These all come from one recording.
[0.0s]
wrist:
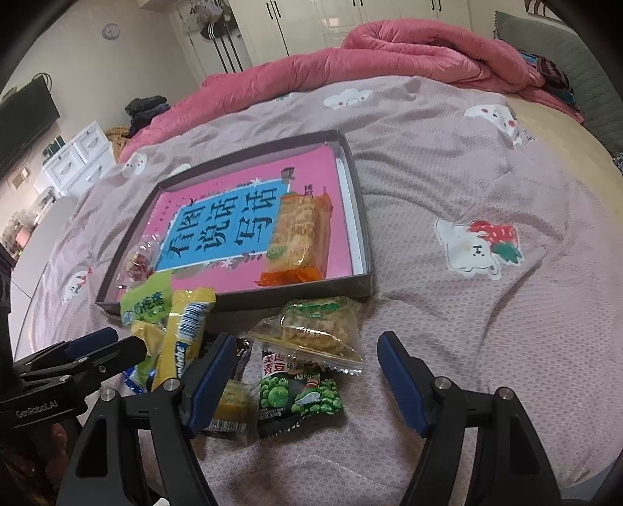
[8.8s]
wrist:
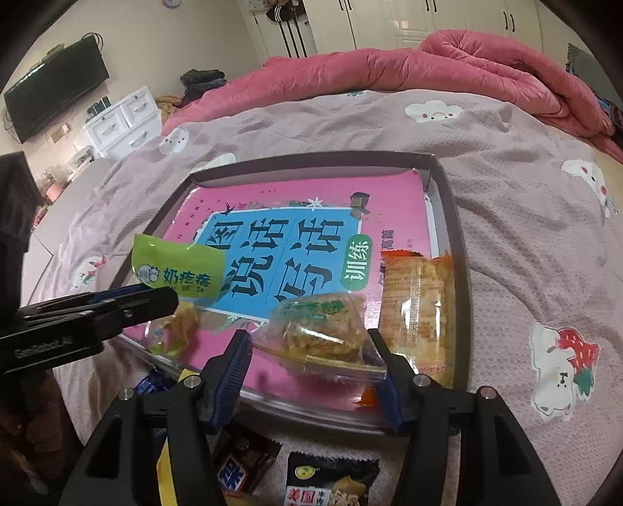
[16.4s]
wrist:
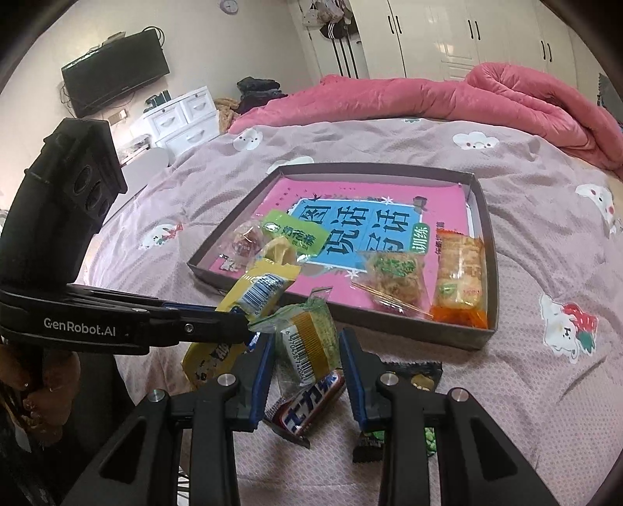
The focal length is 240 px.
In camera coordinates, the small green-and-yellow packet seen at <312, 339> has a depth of 0.110 m.
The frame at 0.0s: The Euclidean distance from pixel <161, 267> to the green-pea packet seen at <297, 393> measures 0.217 m.
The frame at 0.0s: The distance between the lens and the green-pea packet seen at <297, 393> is 0.120 m.
